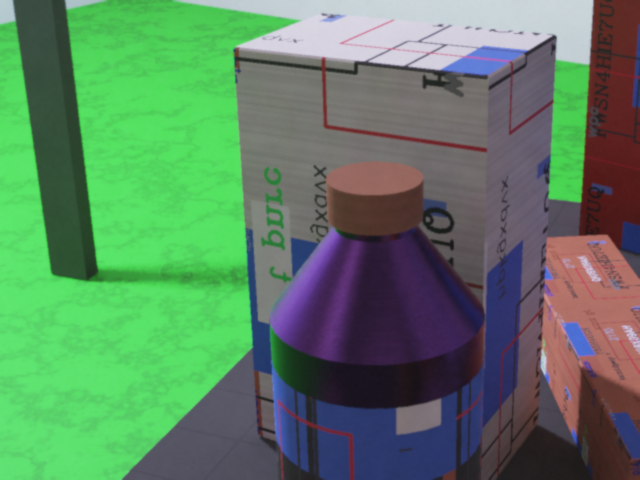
Of the pair the point at (550, 372) and the bottle seen at (377, 344), the one farther out is the point at (550, 372).
Of the pair the point at (527, 155) and the point at (410, 356), the one farther out is the point at (527, 155).
Of the pair the point at (165, 411) and the point at (239, 119), the one farther out is the point at (165, 411).
Of the pair the point at (106, 250) and the point at (551, 408), the one farther out is the point at (106, 250).
